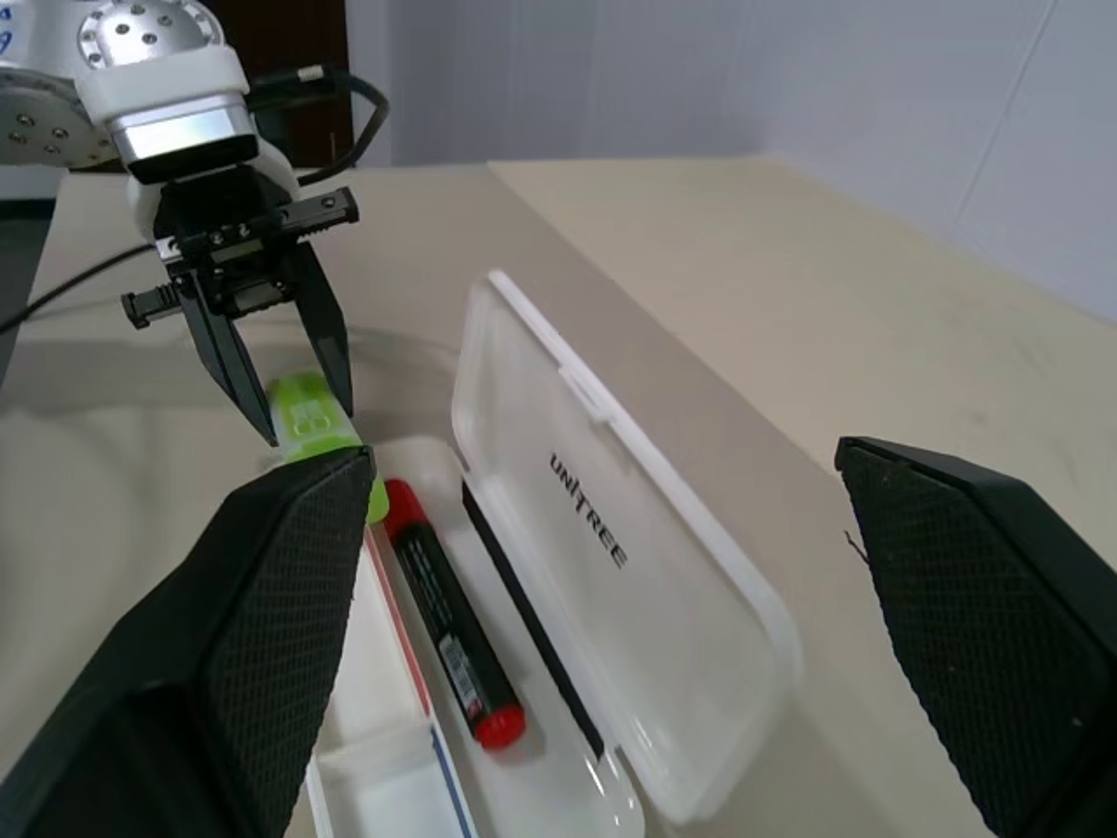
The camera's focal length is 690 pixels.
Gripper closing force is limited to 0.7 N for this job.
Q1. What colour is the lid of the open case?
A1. White

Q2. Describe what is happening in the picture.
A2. A second robot gripper holds a green-and-white item beside an open white case with a marker in it, seen between the dark fingers of the near gripper.

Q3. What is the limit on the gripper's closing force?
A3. 0.7 N

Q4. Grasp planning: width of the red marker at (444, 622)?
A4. 1.5 cm.

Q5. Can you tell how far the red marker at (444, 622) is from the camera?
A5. 22.3 cm.

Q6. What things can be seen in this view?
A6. Robot arm with gripper, open white case, marker, green-and-white item, white tray, table

